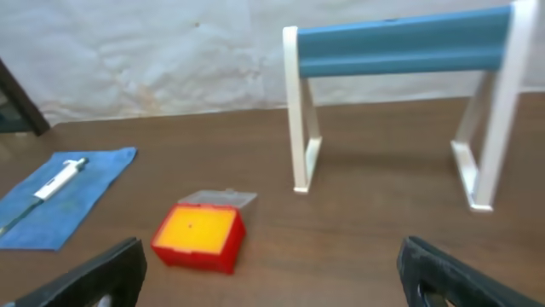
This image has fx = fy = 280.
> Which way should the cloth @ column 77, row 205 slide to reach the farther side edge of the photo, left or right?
right
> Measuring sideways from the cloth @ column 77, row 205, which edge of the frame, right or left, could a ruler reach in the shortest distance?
left
